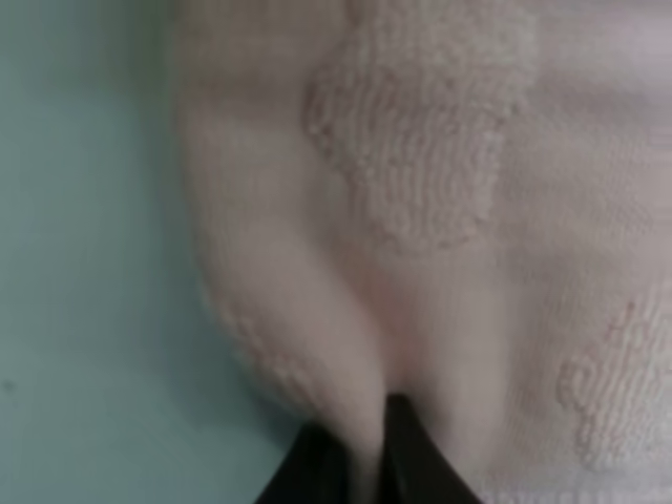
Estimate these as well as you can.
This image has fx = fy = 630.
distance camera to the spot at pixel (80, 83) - 10 cm
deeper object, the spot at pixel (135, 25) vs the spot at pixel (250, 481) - The spot at pixel (250, 481)
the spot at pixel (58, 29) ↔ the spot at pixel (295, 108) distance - 4 cm
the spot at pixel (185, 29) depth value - 10 cm
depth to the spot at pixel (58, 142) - 10 cm
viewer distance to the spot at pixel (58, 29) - 9 cm
